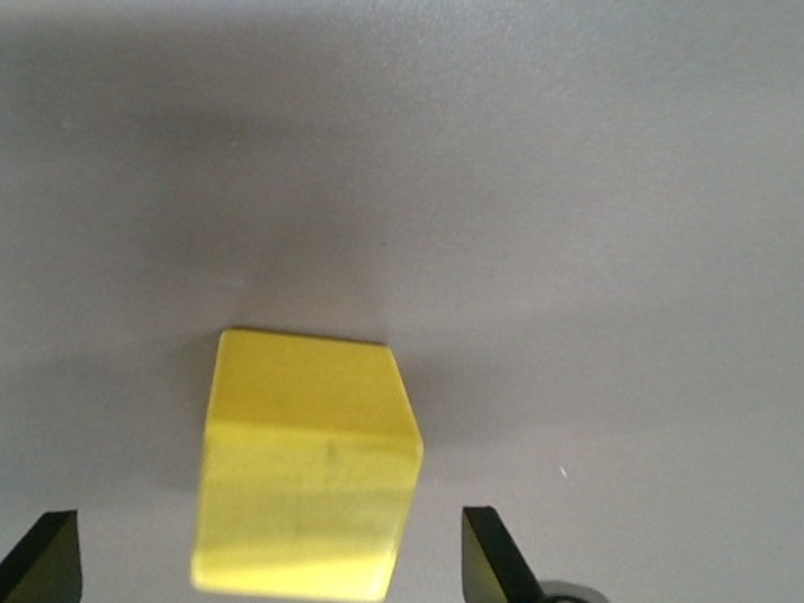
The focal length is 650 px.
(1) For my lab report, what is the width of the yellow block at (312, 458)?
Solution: 0.05 m
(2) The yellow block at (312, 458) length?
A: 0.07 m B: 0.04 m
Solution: A
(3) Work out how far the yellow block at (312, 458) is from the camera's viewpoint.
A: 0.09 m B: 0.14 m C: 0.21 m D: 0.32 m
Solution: B
